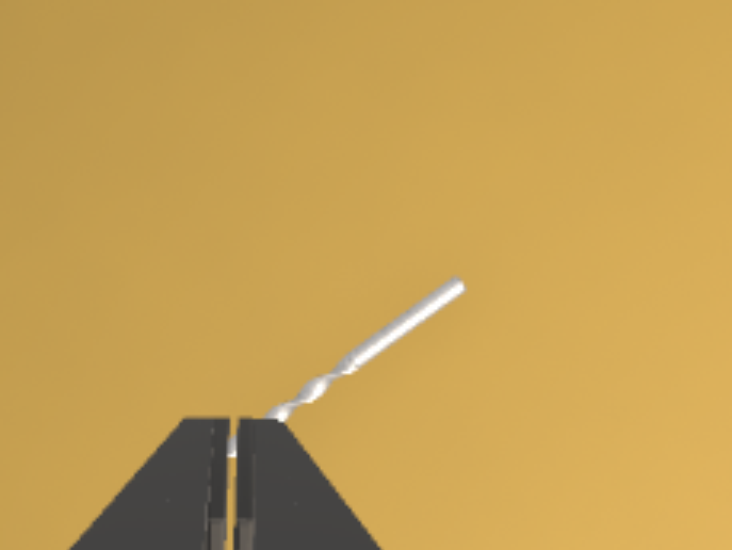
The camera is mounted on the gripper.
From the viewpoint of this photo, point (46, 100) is 0.261 m away.
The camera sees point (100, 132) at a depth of 0.258 m.
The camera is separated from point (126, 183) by 0.255 m.
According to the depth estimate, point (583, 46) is 0.254 m from the camera.
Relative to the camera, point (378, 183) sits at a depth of 0.250 m.
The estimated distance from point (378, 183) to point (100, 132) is 0.068 m.
